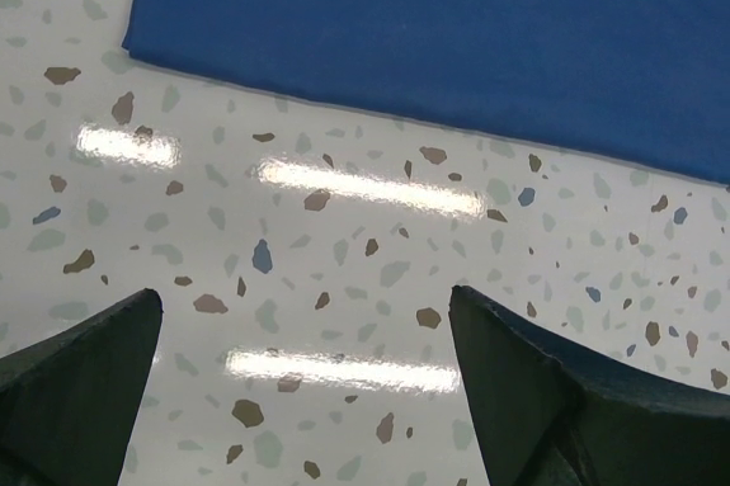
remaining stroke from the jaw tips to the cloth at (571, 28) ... 11in.
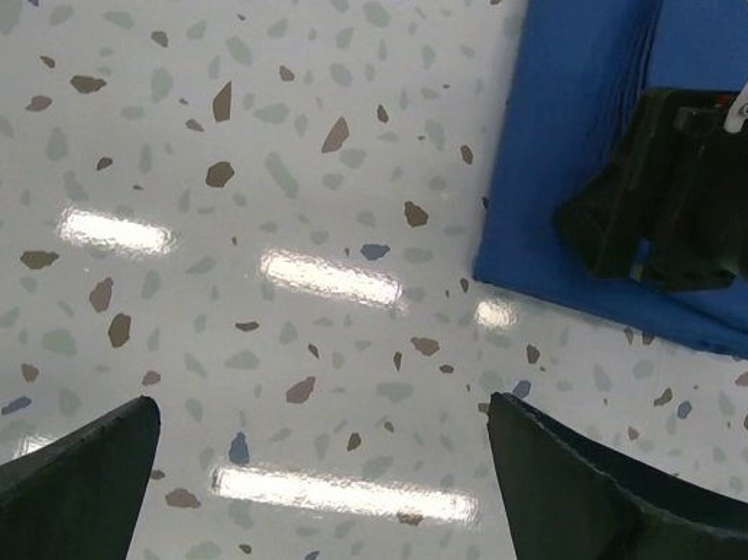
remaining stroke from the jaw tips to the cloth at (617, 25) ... 13in.
